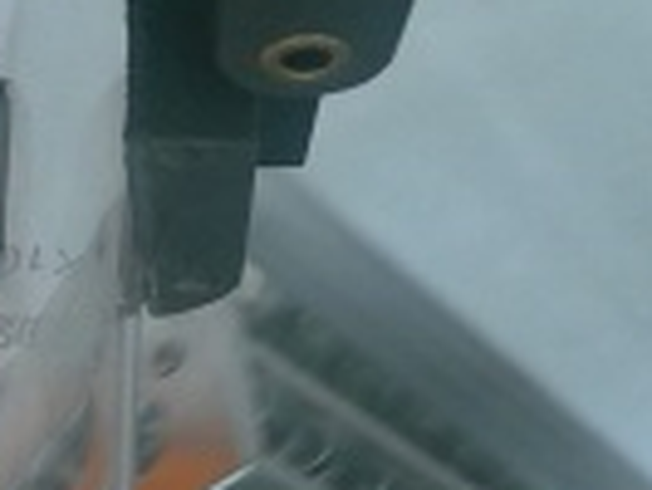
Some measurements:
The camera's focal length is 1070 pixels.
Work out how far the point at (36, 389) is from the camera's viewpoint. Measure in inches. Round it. 3 inches or so.
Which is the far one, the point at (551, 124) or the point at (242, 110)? I'd go with the point at (551, 124).
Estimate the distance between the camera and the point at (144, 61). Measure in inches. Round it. The point at (144, 61) sits about 3 inches away.
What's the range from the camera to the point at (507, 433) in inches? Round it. Estimated at 13 inches.
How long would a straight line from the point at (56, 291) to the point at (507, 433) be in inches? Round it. My estimate is 11 inches.
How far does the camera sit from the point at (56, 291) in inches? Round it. Estimated at 3 inches.
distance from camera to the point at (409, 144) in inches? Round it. The point at (409, 144) sits about 10 inches away.
